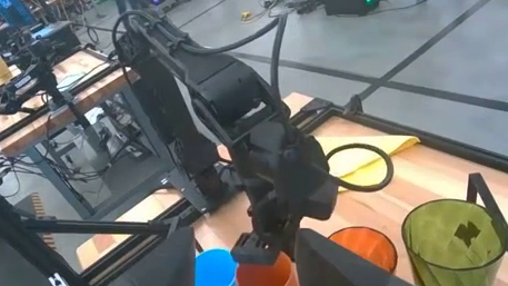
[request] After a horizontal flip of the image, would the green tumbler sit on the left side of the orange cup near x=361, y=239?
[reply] yes
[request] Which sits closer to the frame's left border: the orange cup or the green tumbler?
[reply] the orange cup
